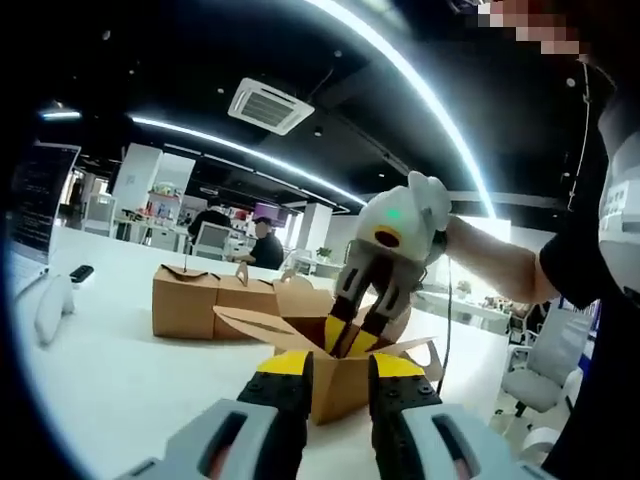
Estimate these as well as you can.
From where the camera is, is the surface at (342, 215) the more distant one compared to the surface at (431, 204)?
yes

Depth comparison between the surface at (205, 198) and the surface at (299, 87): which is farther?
the surface at (205, 198)

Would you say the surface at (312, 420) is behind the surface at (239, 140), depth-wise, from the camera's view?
no

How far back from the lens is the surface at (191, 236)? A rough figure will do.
222 cm

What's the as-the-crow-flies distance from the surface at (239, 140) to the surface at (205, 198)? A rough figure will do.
268 cm

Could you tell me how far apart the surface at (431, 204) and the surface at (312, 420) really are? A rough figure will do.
23 cm

